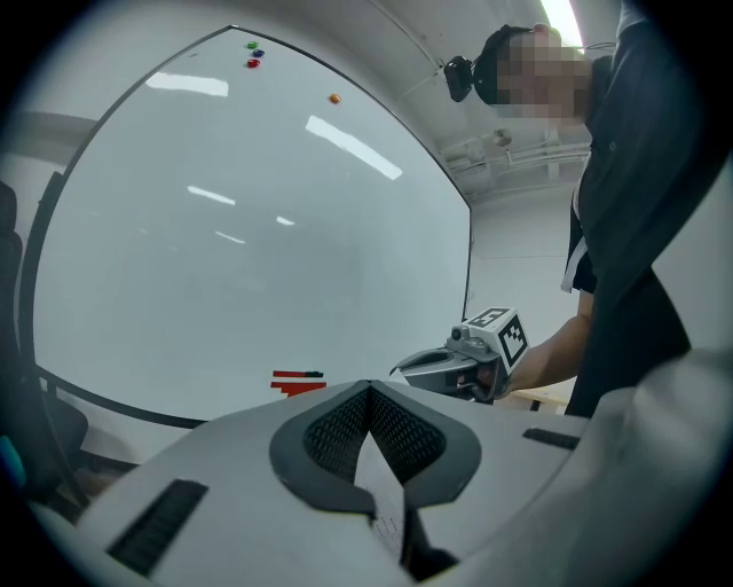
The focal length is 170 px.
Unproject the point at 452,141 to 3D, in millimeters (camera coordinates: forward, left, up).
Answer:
(1378, -930, 1615)

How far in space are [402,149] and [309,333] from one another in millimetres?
580

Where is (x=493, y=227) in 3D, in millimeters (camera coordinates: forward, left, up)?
(1880, -1659, 850)

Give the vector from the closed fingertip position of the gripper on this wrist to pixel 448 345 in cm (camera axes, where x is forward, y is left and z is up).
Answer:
(13.4, -11.8, -2.8)

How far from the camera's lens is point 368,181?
1.211 feet

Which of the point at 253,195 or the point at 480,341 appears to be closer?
the point at 480,341

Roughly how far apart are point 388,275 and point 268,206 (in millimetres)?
292

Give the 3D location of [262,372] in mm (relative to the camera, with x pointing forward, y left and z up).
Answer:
(245, 169, -130)

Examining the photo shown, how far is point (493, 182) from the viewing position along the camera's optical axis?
1684 millimetres

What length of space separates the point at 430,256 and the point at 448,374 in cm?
42.2

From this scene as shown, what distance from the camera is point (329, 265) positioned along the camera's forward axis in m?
0.319

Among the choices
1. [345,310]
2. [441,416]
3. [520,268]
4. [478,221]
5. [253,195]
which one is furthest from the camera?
[478,221]

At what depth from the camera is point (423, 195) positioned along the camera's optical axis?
0.502 m

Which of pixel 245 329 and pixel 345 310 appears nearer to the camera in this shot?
pixel 245 329

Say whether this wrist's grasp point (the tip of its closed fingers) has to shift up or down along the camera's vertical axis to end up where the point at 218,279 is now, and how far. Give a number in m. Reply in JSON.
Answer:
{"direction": "up", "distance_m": 0.073}

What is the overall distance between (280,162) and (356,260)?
0.793 feet

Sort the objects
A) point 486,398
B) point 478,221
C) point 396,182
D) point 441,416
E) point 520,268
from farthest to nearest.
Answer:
1. point 478,221
2. point 520,268
3. point 396,182
4. point 486,398
5. point 441,416

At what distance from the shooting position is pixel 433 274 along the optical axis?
0.540 meters

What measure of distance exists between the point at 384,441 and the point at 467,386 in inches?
5.93

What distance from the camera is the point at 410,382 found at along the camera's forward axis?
181 millimetres

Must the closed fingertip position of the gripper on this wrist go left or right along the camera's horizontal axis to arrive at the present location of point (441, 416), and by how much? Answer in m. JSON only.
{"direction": "right", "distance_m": 0.025}

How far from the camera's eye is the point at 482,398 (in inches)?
6.91

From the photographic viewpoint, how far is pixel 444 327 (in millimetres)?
600

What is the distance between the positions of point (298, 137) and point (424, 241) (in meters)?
0.425

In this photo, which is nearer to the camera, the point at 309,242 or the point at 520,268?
the point at 309,242

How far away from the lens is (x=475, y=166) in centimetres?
157.7

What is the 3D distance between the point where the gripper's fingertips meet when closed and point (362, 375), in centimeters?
29.5
